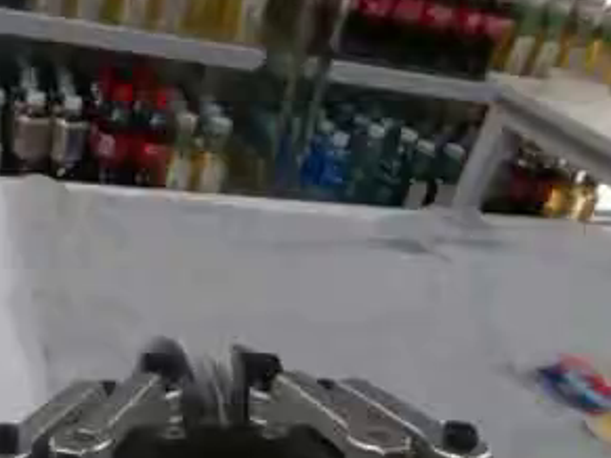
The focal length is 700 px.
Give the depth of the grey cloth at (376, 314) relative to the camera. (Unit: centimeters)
Roughly 43.2 centimeters

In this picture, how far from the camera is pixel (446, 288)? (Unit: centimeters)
Roughly 48.9 centimeters

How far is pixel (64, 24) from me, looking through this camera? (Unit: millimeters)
Roughly 1060 millimeters

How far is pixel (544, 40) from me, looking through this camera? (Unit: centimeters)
Roughly 155.3 centimeters

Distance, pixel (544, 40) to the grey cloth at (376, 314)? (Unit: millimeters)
Roughly 1288 millimeters

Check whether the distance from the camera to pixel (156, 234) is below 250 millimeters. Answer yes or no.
No

